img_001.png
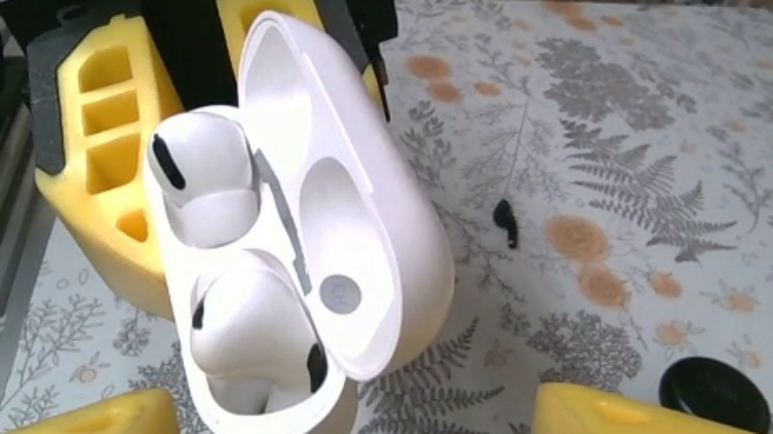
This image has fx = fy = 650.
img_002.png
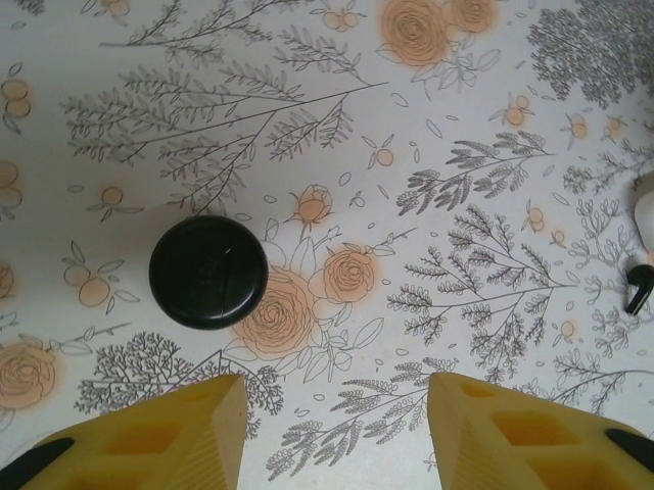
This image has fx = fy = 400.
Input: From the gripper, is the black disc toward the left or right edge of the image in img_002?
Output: Left.
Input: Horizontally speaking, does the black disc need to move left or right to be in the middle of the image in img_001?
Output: Left.
